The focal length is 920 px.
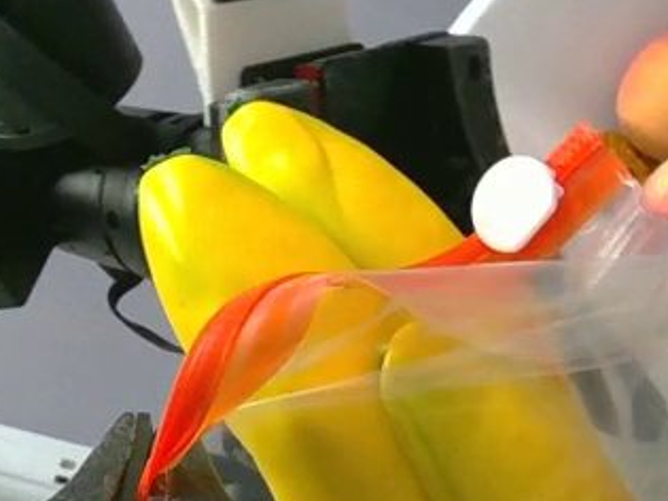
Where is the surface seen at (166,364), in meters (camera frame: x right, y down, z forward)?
(-0.150, 0.101, 0.805)

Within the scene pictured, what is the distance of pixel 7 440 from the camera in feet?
1.62

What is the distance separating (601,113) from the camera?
0.57 metres

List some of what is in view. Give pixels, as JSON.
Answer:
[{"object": "orange-red zipper", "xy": [261, 340]}]

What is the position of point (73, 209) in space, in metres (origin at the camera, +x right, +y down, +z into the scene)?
(-0.087, -0.014, 0.300)

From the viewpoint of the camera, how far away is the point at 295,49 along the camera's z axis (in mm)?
258

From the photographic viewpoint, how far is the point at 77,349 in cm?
78.7

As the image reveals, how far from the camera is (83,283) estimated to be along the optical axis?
758 millimetres

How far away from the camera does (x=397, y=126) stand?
0.886 ft

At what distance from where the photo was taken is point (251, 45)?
247 mm

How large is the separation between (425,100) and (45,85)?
0.363ft

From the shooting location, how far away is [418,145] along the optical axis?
0.892ft
